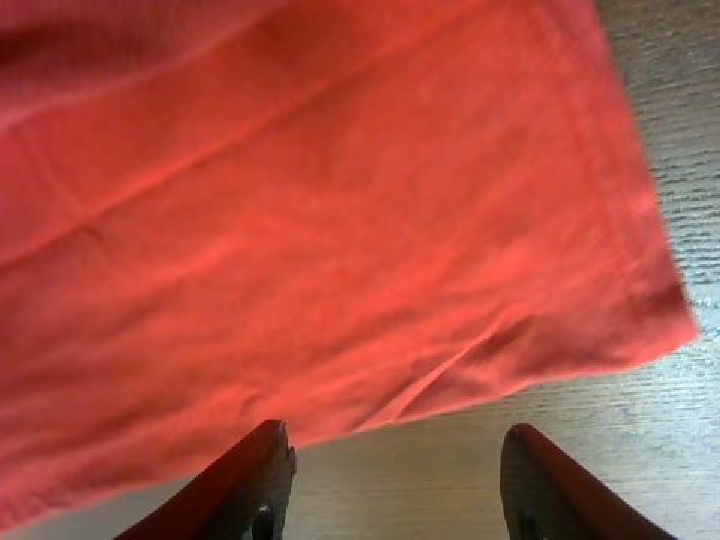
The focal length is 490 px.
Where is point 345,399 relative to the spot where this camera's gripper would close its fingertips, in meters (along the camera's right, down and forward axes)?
(-0.012, 0.018, 0.103)

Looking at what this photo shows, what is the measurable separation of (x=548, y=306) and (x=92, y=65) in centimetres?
16.2

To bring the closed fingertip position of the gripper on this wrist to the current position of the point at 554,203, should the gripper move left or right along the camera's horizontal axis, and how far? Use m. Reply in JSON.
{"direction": "right", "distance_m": 0.052}

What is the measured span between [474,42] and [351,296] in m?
0.09

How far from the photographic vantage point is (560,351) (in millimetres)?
168

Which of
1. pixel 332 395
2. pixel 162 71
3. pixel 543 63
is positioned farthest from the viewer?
pixel 332 395

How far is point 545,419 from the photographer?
0.19 meters

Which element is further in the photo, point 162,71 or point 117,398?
point 117,398

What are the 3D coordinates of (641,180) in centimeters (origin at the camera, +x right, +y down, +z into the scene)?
(8.2, -2.6, 13.6)

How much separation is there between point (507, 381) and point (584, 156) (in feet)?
0.29

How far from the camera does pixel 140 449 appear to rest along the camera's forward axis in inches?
9.33

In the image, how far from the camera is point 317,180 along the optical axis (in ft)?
0.51

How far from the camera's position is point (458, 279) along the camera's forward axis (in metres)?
0.16

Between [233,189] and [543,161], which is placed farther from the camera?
[233,189]

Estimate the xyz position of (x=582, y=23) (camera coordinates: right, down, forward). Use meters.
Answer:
(0.057, -0.063, 0.120)

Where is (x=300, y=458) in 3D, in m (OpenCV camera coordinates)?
(-0.027, 0.086, 0.225)

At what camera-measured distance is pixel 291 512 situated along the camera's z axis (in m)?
0.25

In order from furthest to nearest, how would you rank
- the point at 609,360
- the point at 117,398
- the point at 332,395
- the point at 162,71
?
1. the point at 117,398
2. the point at 332,395
3. the point at 609,360
4. the point at 162,71

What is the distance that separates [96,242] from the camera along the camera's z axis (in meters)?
0.18

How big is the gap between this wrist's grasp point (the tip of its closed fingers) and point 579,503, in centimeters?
4.1

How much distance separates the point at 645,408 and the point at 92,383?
9.03 inches

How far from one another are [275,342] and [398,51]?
0.372 feet

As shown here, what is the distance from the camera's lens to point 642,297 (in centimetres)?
15.3

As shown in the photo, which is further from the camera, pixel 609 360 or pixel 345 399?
pixel 345 399

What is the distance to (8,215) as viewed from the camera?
0.603 feet

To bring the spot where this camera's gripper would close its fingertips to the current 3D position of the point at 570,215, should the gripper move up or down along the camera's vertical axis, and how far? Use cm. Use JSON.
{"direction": "up", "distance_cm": 5.1}

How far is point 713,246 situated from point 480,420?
0.10 m
